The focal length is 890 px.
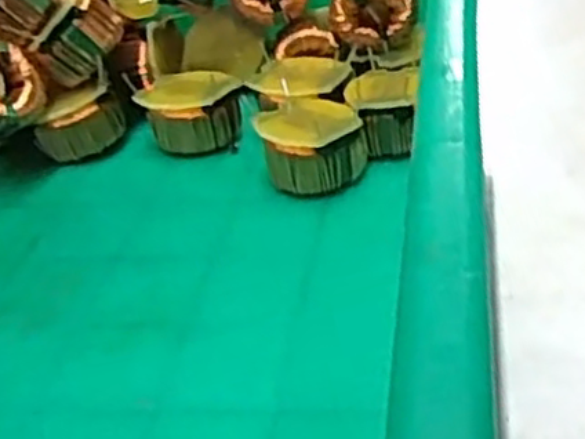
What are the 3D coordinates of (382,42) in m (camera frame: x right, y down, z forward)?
(0.029, -0.057, 0.283)

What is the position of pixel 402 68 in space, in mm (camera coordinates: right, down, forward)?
(35, -48, 280)

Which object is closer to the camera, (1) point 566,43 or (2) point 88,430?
(2) point 88,430

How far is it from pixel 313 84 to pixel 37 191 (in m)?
0.09

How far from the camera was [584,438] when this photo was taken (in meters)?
0.17

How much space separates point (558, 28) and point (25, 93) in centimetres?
20.8

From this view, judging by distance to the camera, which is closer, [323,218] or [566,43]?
[323,218]

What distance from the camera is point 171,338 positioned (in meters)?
0.21

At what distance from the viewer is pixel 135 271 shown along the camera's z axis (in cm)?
23.7

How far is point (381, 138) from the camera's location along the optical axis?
26.1cm

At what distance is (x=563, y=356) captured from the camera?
7.44 inches

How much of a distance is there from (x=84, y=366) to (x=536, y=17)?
0.25 metres

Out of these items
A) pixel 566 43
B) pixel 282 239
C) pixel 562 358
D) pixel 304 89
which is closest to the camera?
pixel 562 358

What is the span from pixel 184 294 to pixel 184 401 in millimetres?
38

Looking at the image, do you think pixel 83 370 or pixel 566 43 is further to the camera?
pixel 566 43

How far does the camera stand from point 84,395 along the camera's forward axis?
19.8 cm

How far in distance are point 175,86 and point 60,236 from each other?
0.06m

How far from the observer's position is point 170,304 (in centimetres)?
22.3

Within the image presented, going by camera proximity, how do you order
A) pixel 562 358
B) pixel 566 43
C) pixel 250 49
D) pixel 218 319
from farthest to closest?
1. pixel 566 43
2. pixel 250 49
3. pixel 218 319
4. pixel 562 358

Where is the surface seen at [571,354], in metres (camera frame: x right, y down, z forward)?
(0.060, 0.029, 0.189)

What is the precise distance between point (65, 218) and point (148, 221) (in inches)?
0.99

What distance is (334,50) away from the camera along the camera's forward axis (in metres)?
0.29

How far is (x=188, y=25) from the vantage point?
30.9cm
